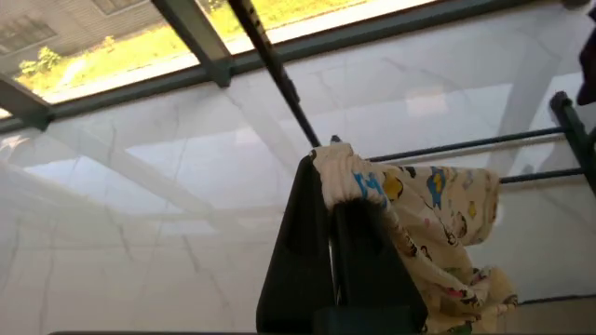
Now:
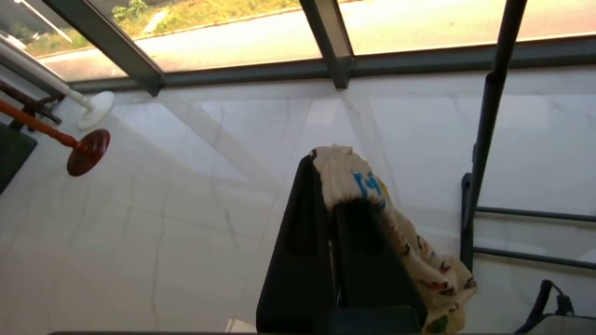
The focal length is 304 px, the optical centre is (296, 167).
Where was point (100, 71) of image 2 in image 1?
out of view
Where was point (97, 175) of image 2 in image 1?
out of view
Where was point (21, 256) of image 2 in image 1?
out of view
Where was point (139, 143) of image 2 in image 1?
[30, 181]
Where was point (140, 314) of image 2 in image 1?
out of view
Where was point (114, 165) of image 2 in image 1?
out of view
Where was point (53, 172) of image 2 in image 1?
out of view
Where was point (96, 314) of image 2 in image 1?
out of view
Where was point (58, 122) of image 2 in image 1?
out of view
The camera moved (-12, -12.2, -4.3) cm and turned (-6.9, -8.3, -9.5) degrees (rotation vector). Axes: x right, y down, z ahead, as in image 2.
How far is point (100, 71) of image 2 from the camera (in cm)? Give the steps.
Same point in image 1: out of view, so can't triangulate
Depth by eye ≈ 149.3 cm
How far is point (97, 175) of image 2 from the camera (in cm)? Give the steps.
Same point in image 1: out of view, so can't triangulate
Depth by eye ≈ 116.2 cm
